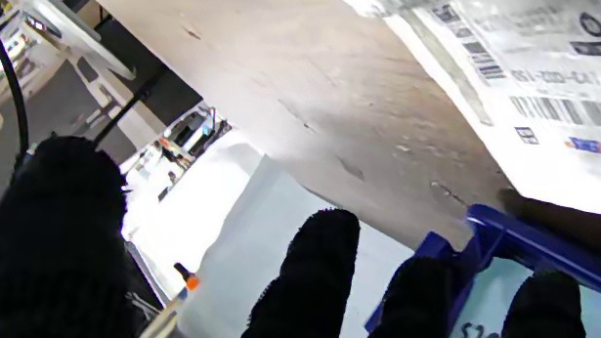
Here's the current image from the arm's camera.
pixel (411,190) vs pixel (111,197) closest - pixel (111,197)
pixel (404,117) vs pixel (371,288) closest - pixel (404,117)
pixel (333,233) vs pixel (589,282) closest - pixel (333,233)
estimated depth of pixel (400,59) - 0.24 m
est. distance pixel (404,117) to pixel (111,197) - 0.25 m
estimated 3D distance, pixel (400,59) to pixel (333,233) - 0.14 m
range pixel (411,190) to pixel (589,282) - 0.21 m
